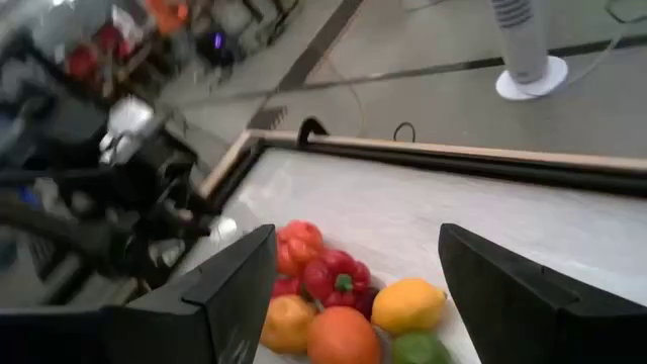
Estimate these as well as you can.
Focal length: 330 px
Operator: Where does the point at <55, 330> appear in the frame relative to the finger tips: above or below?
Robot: The point at <55, 330> appears below the finger tips in the frame.
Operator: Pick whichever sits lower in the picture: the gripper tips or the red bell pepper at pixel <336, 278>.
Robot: In the picture, the red bell pepper at pixel <336, 278> appears lower than the gripper tips.
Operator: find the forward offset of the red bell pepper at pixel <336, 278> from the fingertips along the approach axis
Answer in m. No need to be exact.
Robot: Close to 0.22 meters.
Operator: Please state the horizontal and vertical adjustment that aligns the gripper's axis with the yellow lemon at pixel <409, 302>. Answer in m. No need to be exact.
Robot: The alignment correction needed for the yellow lemon at pixel <409, 302> in the gripper frame is 0.07 meters to the right and 0.16 meters down.
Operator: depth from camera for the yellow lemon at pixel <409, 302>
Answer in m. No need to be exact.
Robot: The yellow lemon at pixel <409, 302> sits about 0.32 meters away.
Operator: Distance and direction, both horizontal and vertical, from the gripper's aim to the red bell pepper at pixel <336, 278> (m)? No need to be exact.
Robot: Roughly 0.00 meters to the left and 0.18 meters down.
